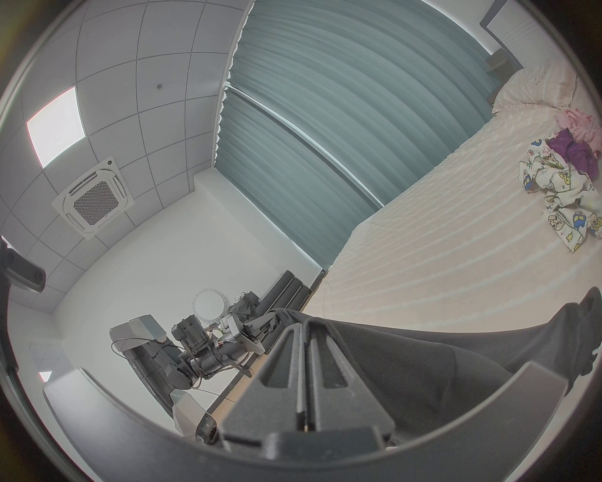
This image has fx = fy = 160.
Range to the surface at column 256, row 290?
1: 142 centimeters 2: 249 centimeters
2
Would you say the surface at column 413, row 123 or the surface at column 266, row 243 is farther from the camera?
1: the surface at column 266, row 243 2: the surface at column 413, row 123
1
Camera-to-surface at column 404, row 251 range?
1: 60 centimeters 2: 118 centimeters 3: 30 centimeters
1
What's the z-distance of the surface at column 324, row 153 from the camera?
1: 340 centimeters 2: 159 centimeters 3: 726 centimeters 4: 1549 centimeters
2
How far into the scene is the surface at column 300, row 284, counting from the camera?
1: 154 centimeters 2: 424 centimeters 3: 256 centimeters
3
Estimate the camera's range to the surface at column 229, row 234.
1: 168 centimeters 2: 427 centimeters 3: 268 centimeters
3
